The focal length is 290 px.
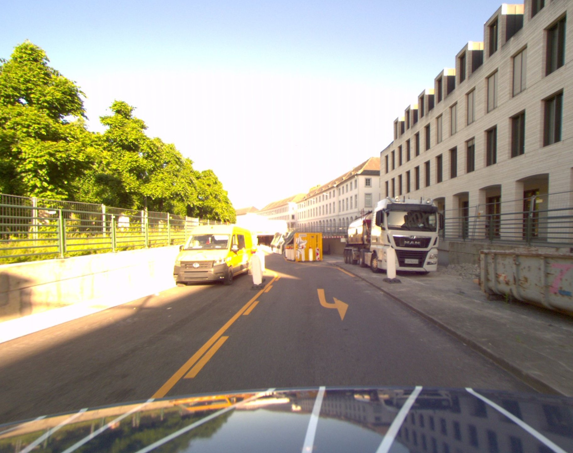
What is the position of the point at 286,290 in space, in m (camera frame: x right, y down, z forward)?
(0.10, 2.32, 10.28)

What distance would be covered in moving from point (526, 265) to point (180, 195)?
28.6 metres

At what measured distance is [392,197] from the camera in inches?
1498

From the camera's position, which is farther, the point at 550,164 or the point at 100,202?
the point at 100,202

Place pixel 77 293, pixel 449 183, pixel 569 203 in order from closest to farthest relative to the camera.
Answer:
pixel 77 293, pixel 569 203, pixel 449 183

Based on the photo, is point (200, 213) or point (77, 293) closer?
point (77, 293)

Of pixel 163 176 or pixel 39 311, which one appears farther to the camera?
pixel 163 176

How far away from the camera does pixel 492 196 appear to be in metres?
21.9

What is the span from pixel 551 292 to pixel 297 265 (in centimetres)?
1812

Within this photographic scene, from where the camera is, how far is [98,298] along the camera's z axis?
875 cm

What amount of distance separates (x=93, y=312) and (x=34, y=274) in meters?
1.48

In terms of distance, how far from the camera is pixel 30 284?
6.82 m

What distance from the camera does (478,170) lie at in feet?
64.5

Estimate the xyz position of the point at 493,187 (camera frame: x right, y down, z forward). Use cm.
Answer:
(1468, -278, 1854)

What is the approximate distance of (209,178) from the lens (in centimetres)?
4319

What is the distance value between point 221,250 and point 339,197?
5972cm

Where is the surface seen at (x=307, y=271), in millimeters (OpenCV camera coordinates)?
(1428, 2725, 17133)

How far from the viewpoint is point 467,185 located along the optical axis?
21.0m

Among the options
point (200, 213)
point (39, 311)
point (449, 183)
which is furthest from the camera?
point (200, 213)

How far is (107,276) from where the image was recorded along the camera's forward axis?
921cm

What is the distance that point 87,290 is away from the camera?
838 cm

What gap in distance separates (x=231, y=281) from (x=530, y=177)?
17.2 m

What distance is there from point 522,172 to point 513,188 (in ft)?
3.41
